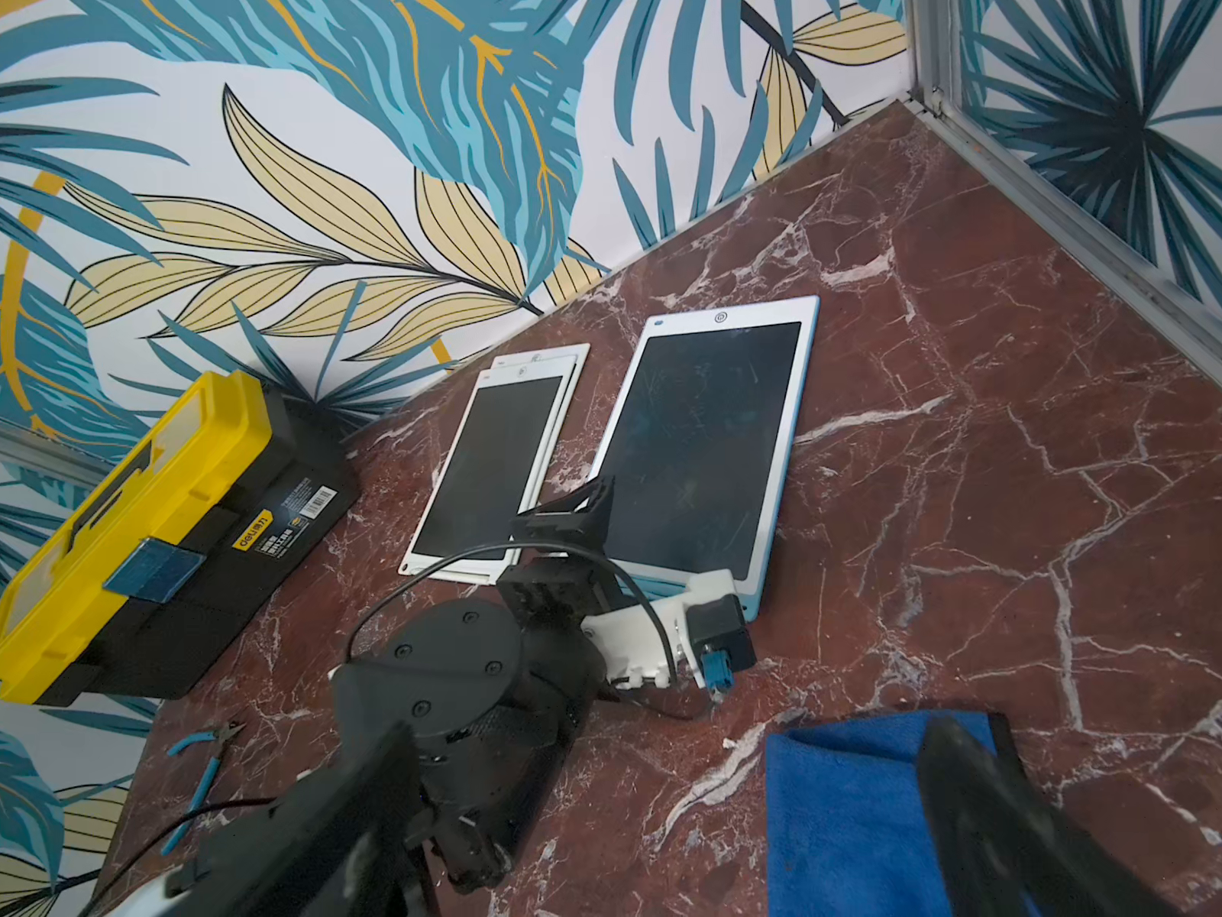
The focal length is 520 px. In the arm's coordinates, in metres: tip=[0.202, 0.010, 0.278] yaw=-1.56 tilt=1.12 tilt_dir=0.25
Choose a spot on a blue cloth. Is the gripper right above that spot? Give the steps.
Blue cloth: at (851, 851)
Going straight down, the gripper lands at: (873, 806)
Gap right in the picture ≈ -0.016 m
Gap up in the picture ≈ -0.019 m
Picture right, in the arm's axes = (cos(yaw), sin(yaw)) = (cos(-1.56), sin(-1.56)) = (0.011, -1.000)
Picture up, in the arm's axes = (-sin(yaw), cos(yaw)) = (1.000, 0.011)
Move = gap right · picture right + gap up · picture up = -0.016 · (0.011, -1.000) + (-0.019) · (1.000, 0.011) = (-0.019, 0.016) m
Target = tip + move = (0.202, 0.010) + (-0.019, 0.016) = (0.183, 0.026) m
Length of the move = √((-0.019)² + 0.016²) = 0.025 m
Lined up (within 0.02 m)? 0.025 ≥ 0.02, so no
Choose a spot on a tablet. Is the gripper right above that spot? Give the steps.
Tablet: at (699, 434)
Going straight down, the gripper lands at: (873, 806)
Gap right in the picture ≈ -0.094 m
Gap up in the picture ≈ 0.267 m
Picture right, in the arm's axes = (cos(yaw), sin(yaw)) = (cos(-1.56), sin(-1.56)) = (0.011, -1.000)
Picture up, in the arm's axes = (-sin(yaw), cos(yaw)) = (1.000, 0.011)
Move = gap right · picture right + gap up · picture up = -0.094 · (0.011, -1.000) + 0.267 · (1.000, 0.011) = (0.266, 0.097) m
Target = tip + move = (0.202, 0.010) + (0.266, 0.097) = (0.468, 0.107) m
Length of the move = √(0.266² + 0.097²) = 0.283 m
Lined up (within 0.02 m)? 0.283 ≥ 0.02, so no
